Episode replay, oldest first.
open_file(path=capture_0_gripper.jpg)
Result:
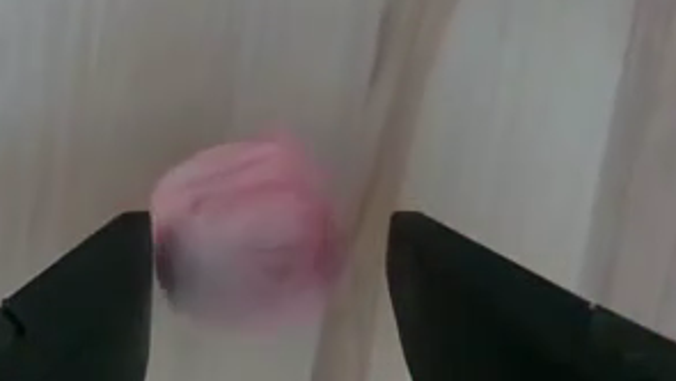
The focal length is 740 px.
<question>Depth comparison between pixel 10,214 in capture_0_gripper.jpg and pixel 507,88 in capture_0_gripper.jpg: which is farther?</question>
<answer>I think pixel 507,88 in capture_0_gripper.jpg.</answer>
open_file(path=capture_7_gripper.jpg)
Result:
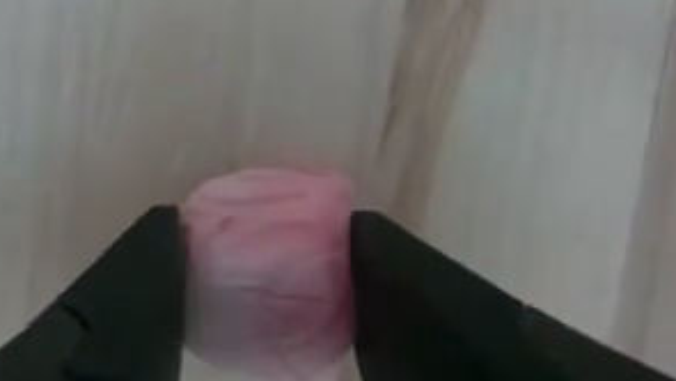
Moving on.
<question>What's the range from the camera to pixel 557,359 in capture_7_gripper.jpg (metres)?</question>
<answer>Close to 0.069 meters.</answer>
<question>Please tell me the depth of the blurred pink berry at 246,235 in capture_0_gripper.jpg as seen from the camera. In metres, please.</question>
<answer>I'd say 0.112 meters.</answer>
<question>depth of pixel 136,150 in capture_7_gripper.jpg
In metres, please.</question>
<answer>Approximately 0.116 meters.</answer>
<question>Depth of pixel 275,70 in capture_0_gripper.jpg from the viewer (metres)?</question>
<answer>I'd say 0.127 meters.</answer>
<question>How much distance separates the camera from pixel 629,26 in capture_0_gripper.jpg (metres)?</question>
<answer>0.144 meters, roughly.</answer>
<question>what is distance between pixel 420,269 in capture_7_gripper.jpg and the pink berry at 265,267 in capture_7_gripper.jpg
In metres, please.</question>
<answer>About 0.024 meters, straight-line.</answer>
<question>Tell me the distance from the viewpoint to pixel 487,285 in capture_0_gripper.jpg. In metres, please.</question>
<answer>The depth is 0.085 meters.</answer>
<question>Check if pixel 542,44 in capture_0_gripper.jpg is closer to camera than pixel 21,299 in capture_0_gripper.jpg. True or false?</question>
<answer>False</answer>
